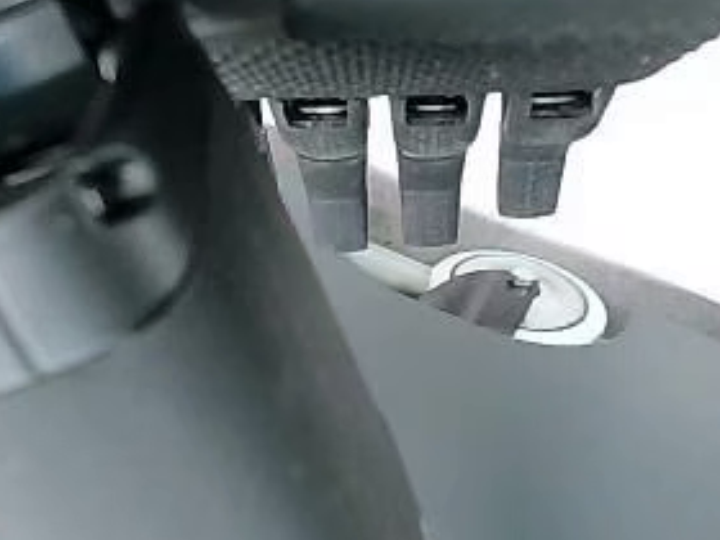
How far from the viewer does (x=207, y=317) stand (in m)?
0.060

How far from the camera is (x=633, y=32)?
75 millimetres

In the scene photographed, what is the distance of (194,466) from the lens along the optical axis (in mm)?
62

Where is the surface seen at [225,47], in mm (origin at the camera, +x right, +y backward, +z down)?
(-13, -75, -21)

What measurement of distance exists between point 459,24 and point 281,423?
0.126 ft

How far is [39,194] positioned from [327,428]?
0.112 ft

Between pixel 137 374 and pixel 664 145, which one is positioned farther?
pixel 664 145

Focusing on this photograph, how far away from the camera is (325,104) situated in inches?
4.28

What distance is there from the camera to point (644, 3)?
0.068 m

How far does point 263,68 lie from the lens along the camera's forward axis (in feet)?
0.261

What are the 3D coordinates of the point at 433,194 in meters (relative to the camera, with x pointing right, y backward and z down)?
(0.015, -0.167, -0.016)

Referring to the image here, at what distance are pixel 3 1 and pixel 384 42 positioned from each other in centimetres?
3.4

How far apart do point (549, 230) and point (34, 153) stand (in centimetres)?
60.3

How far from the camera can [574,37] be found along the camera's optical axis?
0.074 metres

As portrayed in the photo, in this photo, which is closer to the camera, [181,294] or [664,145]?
[181,294]

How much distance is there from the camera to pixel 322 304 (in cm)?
7.6

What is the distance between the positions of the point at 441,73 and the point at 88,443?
50mm

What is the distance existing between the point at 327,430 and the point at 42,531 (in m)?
0.026

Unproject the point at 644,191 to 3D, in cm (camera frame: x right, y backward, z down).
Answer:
(21.3, -59.6, -5.9)

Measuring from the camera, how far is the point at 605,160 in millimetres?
597

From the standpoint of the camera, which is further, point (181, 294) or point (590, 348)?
point (590, 348)
